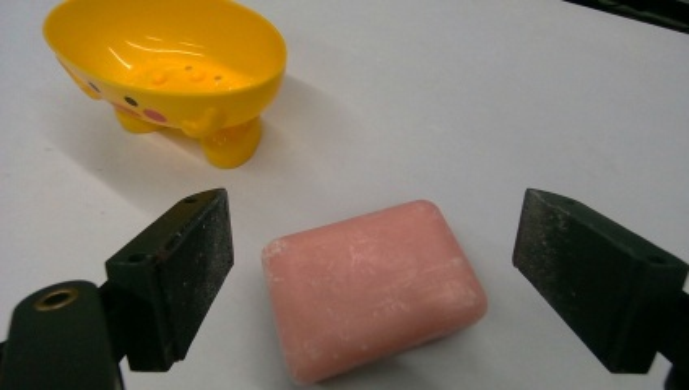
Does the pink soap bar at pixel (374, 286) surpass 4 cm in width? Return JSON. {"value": true}
